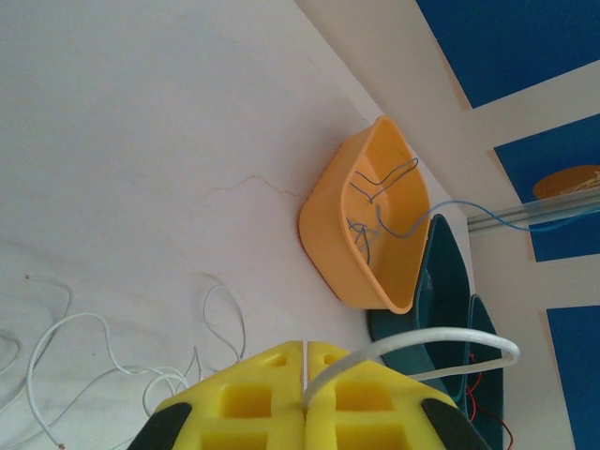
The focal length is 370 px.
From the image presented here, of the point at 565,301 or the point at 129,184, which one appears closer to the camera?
the point at 129,184

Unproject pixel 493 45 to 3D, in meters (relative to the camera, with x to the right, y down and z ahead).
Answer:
(0.283, -0.262, 0.534)

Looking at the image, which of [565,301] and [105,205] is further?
[565,301]

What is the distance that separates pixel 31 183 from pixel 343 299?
0.296 m

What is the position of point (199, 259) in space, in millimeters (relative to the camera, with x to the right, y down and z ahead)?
(-76, 26, 278)

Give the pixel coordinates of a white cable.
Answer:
(427, 335)

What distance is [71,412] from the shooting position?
19.3 centimetres

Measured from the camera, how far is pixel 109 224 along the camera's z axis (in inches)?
9.11

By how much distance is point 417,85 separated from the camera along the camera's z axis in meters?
0.609

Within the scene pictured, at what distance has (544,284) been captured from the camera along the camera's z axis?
2.703ft

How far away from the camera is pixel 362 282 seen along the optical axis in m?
0.359

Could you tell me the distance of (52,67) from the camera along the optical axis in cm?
22.6

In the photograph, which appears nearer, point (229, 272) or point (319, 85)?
point (229, 272)

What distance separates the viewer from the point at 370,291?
1.187 feet

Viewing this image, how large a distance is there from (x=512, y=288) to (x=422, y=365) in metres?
0.584

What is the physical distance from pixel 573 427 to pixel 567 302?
0.243 m

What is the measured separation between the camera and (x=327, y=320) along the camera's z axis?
1.264 feet

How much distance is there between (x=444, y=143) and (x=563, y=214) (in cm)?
37.5
